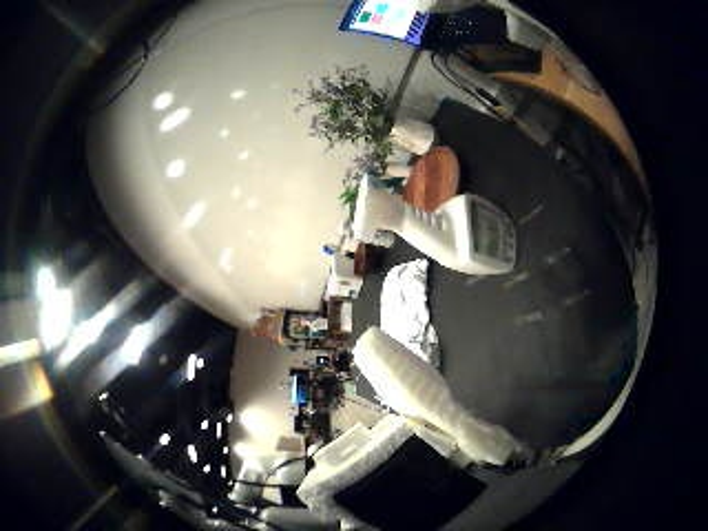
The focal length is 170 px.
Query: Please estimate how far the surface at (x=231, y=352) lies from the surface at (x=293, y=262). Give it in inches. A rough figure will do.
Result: 221
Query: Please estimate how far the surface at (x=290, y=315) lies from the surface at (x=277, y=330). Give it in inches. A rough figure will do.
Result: 13
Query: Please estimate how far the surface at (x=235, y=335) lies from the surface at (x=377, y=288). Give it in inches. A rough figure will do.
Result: 253
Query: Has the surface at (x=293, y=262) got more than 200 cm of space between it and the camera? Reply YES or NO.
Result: NO
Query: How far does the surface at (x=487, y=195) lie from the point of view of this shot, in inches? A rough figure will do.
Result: 10
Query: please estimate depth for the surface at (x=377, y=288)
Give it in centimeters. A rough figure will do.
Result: 77
